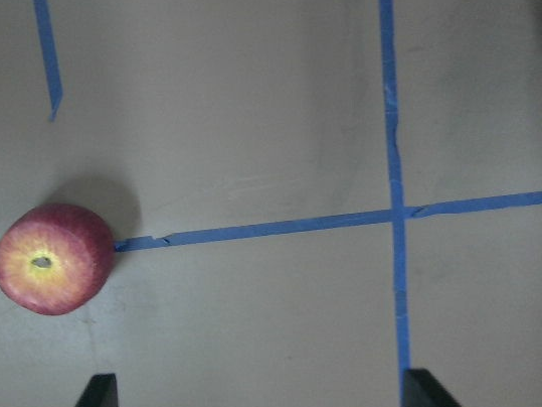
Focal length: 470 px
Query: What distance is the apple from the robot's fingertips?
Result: My estimate: 186mm.
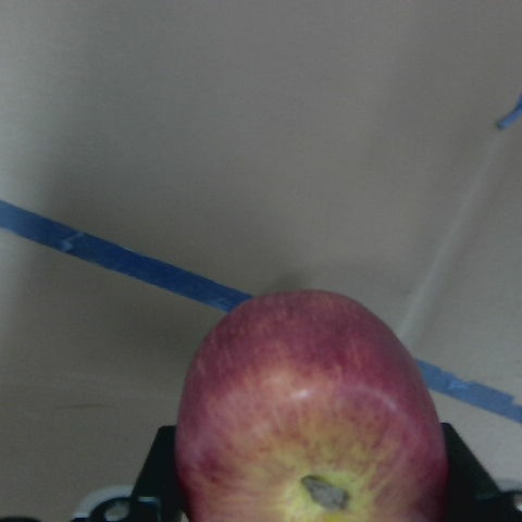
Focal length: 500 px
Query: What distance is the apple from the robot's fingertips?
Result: My estimate: 42mm.
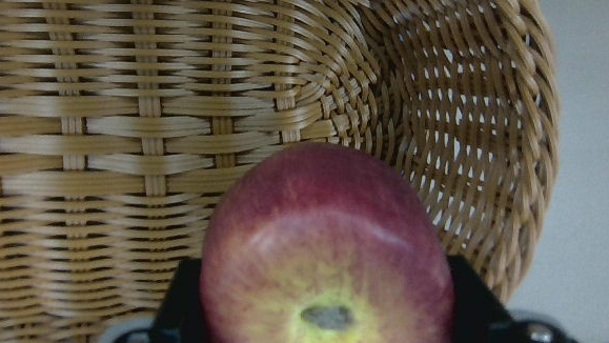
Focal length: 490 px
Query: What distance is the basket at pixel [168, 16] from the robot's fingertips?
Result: My estimate: 117mm.
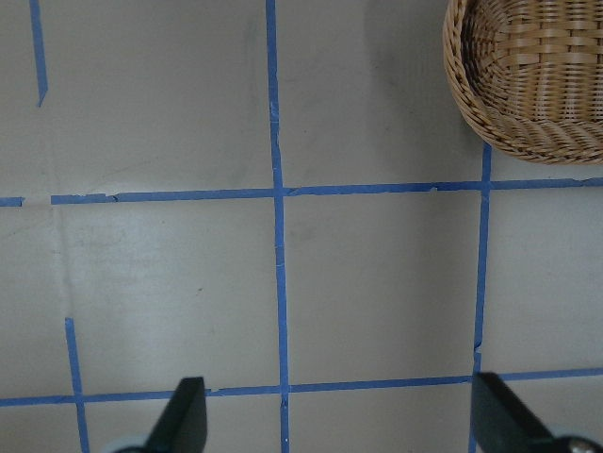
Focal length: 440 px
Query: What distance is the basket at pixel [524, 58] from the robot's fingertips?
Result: My estimate: 442mm.
